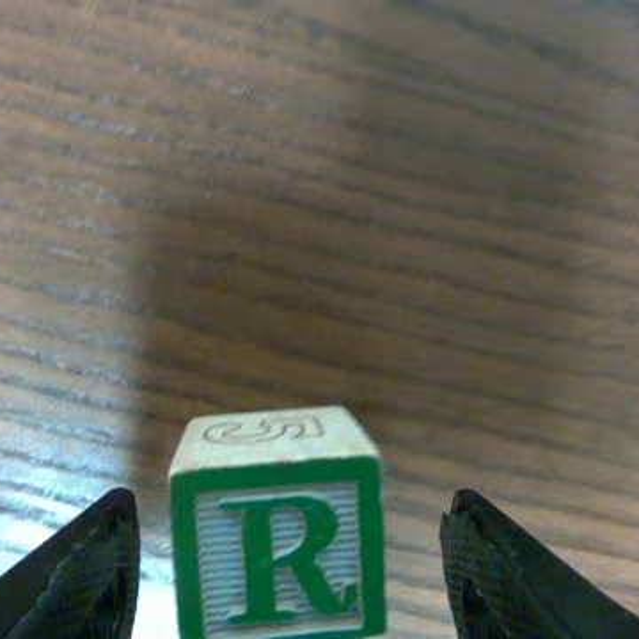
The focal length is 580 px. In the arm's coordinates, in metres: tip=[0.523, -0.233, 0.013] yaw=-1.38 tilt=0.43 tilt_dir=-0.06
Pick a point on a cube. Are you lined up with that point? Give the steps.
Cube: pixel (274, 471)
Where the gripper would land: (282, 523)
Gap right in the image ≈ -0.002 m
Gap up in the image ≈ 0.014 m
Image right, in the arm's axes = (cos(yaw), sin(yaw)) = (cos(-1.38), sin(-1.38)) = (0.190, -0.982)
Image up, in the arm's axes = (-sin(yaw), cos(yaw)) = (0.982, 0.190)
Move = gap right × image right + gap up × image up = -0.002 × (0.190, -0.982) + 0.014 × (0.982, 0.190) = (0.013, 0.005) m
Target = tip + move = (0.523, -0.233) + (0.013, 0.005) = (0.536, -0.228) m
Distance to move = √(0.013² + 0.005²) = 0.014 m
Lined up (within 0.02 m)? 0.014 < 0.02, so yes
